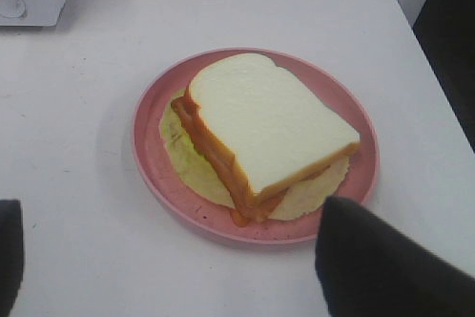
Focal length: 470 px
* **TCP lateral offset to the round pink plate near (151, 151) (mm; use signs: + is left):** 11
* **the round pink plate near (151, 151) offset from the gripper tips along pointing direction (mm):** 278
